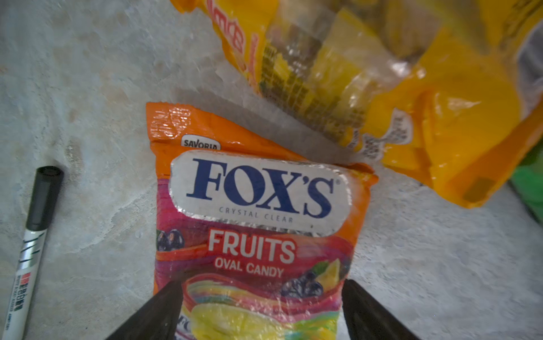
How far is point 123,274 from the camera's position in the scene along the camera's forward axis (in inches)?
5.63

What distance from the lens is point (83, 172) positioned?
13.4 centimetres

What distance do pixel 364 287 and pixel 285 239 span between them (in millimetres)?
87

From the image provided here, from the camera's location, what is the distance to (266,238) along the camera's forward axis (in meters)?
0.10

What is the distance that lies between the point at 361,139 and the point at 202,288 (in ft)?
0.35

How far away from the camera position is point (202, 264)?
10.0cm

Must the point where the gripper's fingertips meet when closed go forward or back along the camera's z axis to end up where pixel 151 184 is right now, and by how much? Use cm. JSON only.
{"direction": "forward", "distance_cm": 4.0}

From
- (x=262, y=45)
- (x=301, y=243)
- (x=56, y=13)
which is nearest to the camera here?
(x=262, y=45)

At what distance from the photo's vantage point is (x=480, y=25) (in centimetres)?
6.9

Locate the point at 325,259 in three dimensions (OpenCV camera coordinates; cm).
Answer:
(3.3, 3.9, 10.0)

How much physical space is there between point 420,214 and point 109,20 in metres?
0.24

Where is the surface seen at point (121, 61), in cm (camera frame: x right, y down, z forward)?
(-9.2, -7.3, 12.4)

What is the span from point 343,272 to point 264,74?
10.2cm

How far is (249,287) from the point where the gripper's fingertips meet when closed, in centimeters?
0.9

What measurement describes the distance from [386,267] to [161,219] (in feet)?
0.50

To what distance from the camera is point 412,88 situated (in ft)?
0.23

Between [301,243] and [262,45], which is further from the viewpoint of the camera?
[301,243]

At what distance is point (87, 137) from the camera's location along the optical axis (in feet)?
0.43

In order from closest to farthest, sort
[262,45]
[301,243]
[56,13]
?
[262,45] → [301,243] → [56,13]

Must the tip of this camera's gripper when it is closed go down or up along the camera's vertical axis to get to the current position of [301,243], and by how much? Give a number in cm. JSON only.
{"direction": "up", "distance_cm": 2.0}

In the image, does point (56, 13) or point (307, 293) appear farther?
point (56, 13)

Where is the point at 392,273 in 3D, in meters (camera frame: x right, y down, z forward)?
(0.094, 0.063, 0.137)

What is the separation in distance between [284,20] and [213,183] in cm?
7.2

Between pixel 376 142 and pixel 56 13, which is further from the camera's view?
pixel 56 13

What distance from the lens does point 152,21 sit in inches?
4.73

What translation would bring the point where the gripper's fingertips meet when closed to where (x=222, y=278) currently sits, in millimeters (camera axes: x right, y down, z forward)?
(-20, -3, 6)

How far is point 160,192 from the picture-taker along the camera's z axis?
103 mm
